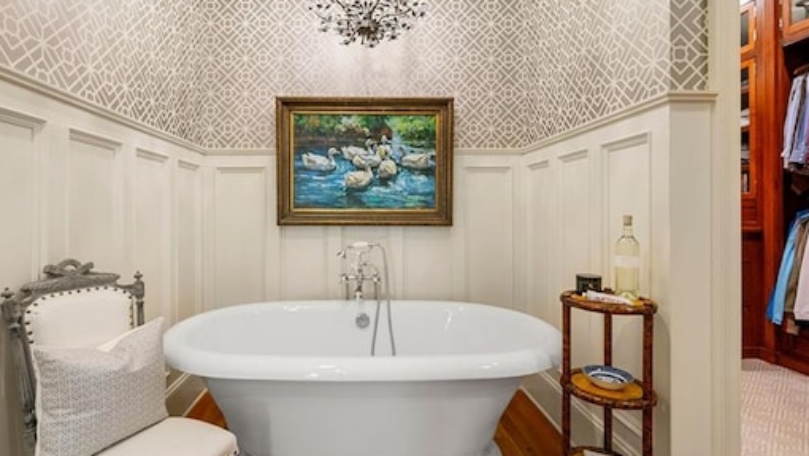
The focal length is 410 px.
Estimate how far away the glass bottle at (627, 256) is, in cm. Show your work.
Opposite edges: (627, 214), (627, 297)
True span ≈ 32.1 cm
Span in the image = 297 - 214 = 83 px
Depth = focal length × true span / span in the image = 410 × 32.1 / 83 = 158.6 cm
